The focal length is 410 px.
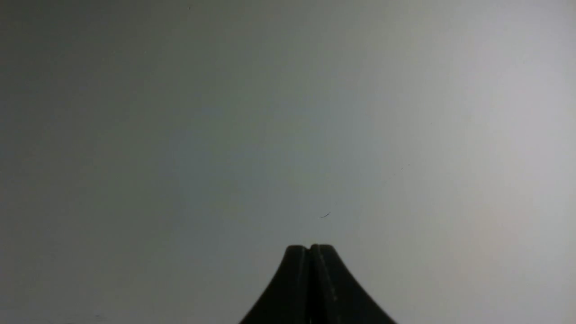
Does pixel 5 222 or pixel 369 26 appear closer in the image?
pixel 5 222

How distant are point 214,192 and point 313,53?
15.5 cm

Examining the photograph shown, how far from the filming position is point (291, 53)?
0.372 meters

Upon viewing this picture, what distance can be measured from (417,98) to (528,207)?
0.148 metres

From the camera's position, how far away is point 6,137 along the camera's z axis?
335 millimetres

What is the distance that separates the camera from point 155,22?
356 mm

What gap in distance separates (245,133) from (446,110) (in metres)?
0.190

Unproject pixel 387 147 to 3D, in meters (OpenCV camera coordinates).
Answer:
(0.084, -0.020, 0.377)

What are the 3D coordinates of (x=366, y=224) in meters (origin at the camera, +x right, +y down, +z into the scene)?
(0.063, 0.050, 0.368)

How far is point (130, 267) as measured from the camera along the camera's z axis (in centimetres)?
33.7

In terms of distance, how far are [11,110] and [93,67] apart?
0.074 metres

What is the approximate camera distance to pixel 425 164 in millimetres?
381

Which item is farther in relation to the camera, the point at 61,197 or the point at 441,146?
the point at 441,146

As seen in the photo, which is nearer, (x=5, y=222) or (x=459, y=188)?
(x=5, y=222)

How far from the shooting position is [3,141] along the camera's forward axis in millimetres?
334

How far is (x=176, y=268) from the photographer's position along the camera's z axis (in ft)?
1.124

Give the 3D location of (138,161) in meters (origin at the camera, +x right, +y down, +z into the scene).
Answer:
(-0.133, -0.006, 0.345)

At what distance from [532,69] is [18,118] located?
1.532 ft

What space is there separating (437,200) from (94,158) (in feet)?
0.995

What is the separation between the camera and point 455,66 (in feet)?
1.286

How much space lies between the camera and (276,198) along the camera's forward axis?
1.176 ft
